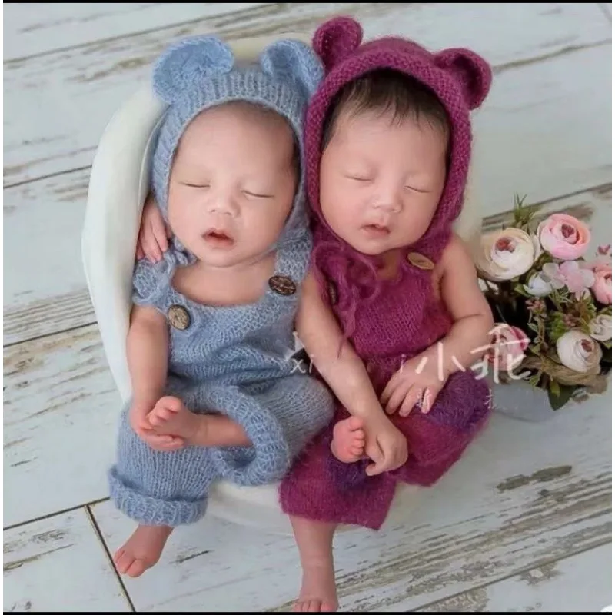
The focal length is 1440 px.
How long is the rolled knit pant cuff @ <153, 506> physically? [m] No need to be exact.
At its longest, the rolled knit pant cuff @ <153, 506> measures roughly 0.08 m.

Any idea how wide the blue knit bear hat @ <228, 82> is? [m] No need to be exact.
The real-world width of the blue knit bear hat @ <228, 82> is close to 0.12 m.

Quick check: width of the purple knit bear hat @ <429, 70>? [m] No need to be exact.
The real-world width of the purple knit bear hat @ <429, 70> is close to 0.15 m.

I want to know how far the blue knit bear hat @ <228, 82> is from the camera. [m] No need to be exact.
In this image, the depth of the blue knit bear hat @ <228, 82> is roughly 1.09 m.

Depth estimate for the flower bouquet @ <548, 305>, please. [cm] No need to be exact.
The z-distance from the camera to the flower bouquet @ <548, 305> is 124 cm.

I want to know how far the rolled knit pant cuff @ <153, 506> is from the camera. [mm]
The z-distance from the camera to the rolled knit pant cuff @ <153, 506> is 1170 mm.

